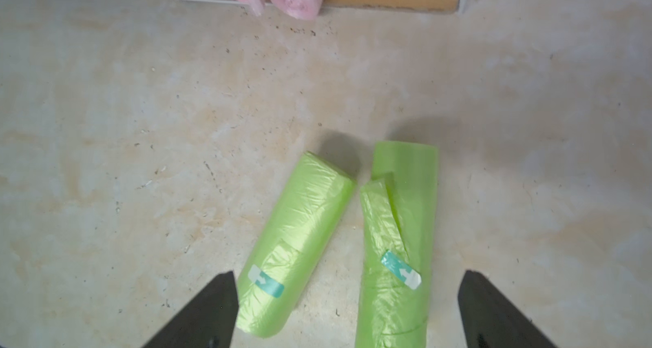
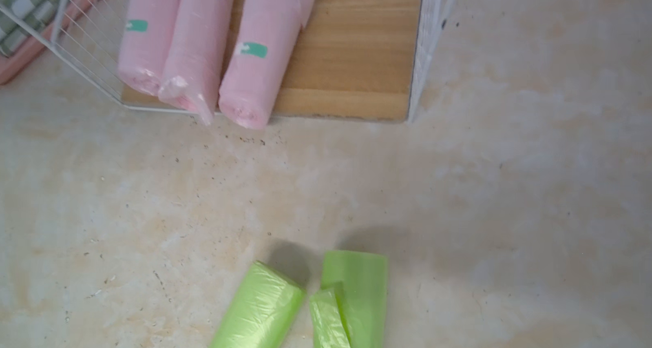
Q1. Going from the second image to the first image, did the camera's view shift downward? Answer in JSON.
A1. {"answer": "yes"}

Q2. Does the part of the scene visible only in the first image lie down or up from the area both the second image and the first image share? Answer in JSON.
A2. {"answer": "down"}

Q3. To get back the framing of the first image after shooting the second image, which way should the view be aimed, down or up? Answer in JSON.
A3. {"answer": "down"}

